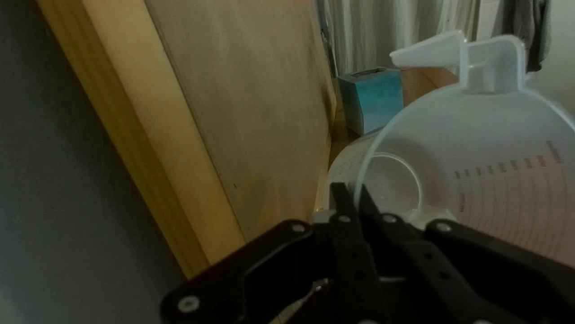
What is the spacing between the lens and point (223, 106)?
0.24 metres

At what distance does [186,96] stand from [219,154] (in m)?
0.04

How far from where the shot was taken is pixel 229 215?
8.74 inches

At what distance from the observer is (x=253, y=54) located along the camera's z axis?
12.82 inches

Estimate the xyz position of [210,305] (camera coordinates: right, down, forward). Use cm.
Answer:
(-2.1, 3.6, 8.5)

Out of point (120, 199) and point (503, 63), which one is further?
point (120, 199)

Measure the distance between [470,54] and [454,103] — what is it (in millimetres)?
36

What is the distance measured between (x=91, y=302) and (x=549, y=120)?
0.30m

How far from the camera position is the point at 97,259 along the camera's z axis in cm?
23.3

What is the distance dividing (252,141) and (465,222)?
0.17m

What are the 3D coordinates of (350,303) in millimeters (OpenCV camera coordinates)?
(14, 32, 76)

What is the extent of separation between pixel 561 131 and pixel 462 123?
4.7cm

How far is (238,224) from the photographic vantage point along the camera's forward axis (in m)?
0.23

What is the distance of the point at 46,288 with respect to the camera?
197 millimetres

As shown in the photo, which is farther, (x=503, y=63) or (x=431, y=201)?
(x=431, y=201)

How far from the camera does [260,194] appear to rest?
279 mm

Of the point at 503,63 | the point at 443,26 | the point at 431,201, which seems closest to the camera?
the point at 503,63

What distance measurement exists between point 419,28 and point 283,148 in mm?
1535

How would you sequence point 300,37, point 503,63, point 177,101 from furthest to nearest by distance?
point 300,37
point 177,101
point 503,63

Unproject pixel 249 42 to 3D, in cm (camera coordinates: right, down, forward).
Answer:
(-3.9, -11.7, 31.9)

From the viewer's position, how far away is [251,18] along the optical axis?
1.111 feet

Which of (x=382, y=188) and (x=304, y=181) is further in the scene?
(x=304, y=181)

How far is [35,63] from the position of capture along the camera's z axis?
207 millimetres
